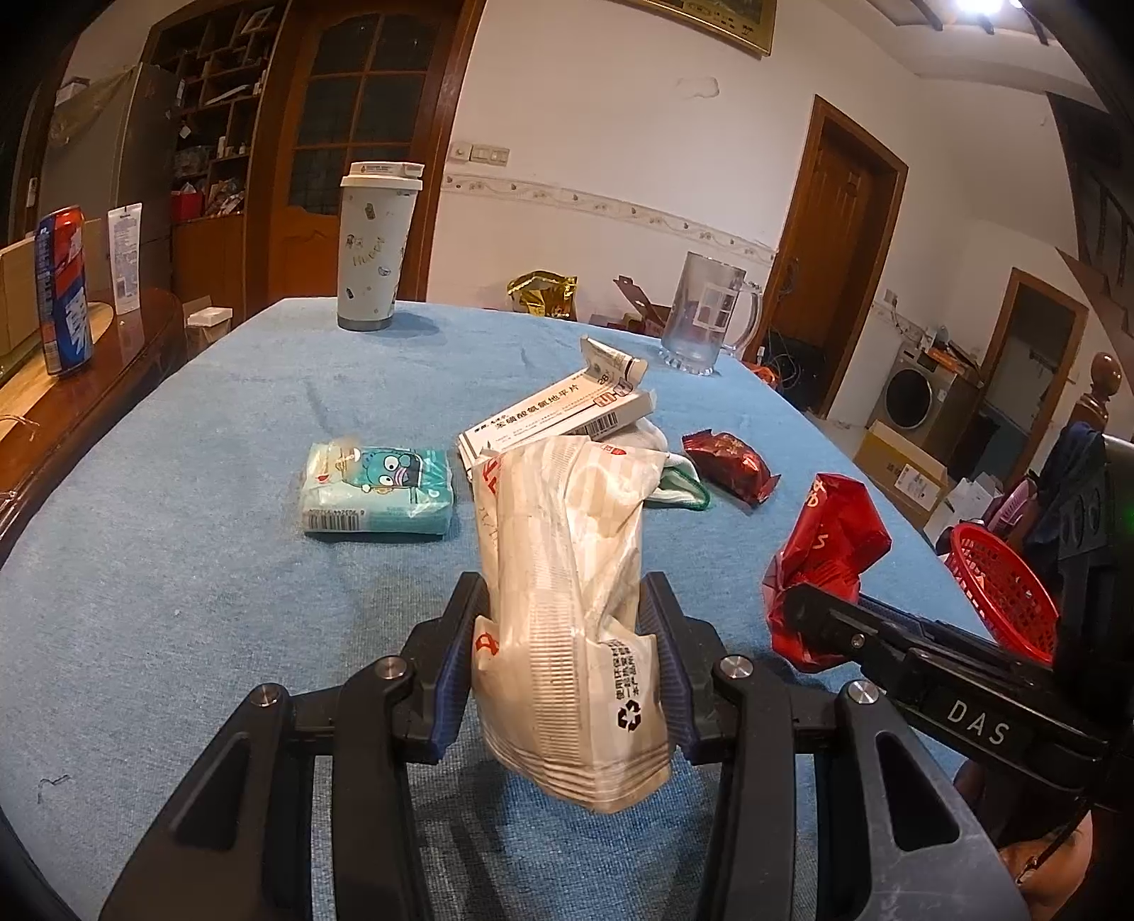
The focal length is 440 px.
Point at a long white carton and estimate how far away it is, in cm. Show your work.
Position in the image: (600, 397)
Edges: (457, 443), (647, 363)
Apparent size = √((647 - 457)² + (443 - 363)²) = 206 px
True size ≈ 12.2 cm
Distance from the camera = focal length × true size / apparent size = 440 × 12.2 / 206 = 26.1 cm
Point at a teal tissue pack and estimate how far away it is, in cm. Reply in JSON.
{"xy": [356, 490], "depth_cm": 18.8}
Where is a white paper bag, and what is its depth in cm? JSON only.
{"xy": [565, 676], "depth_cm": 7.5}
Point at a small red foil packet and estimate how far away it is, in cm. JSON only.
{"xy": [722, 458], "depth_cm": 29.7}
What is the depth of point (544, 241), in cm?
188.8
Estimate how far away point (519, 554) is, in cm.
10.0
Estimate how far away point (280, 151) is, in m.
1.459
